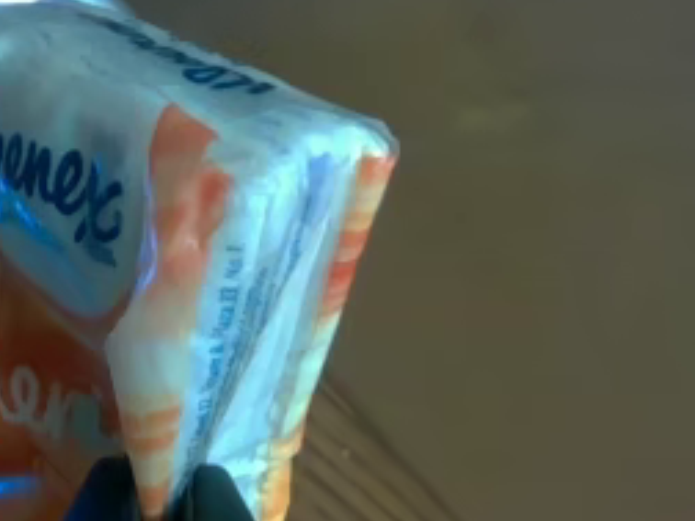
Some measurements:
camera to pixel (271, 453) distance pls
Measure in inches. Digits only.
4.1
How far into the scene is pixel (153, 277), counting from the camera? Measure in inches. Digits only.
3.3
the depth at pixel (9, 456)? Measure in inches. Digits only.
4.1
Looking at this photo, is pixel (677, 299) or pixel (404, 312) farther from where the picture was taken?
pixel (404, 312)
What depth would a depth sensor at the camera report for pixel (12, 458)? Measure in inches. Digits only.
4.1
